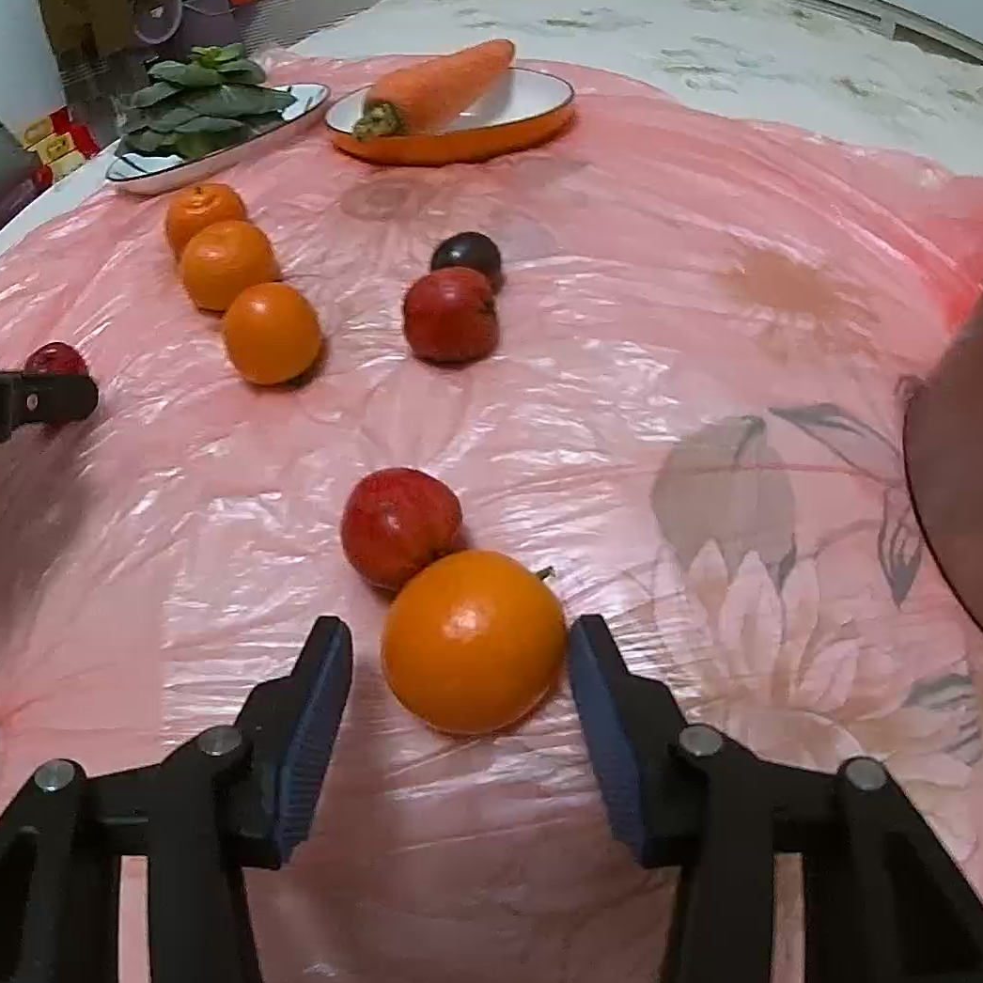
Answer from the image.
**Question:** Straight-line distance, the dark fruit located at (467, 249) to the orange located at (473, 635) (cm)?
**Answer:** Roughly 14.8 cm in a straight line.

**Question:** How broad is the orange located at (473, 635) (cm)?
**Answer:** Looks like 3.7 cm.

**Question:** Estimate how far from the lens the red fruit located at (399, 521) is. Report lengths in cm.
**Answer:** Roughly 13.3 cm from the viewpoint.

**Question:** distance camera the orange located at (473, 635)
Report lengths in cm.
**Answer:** Maybe 10.9 cm.

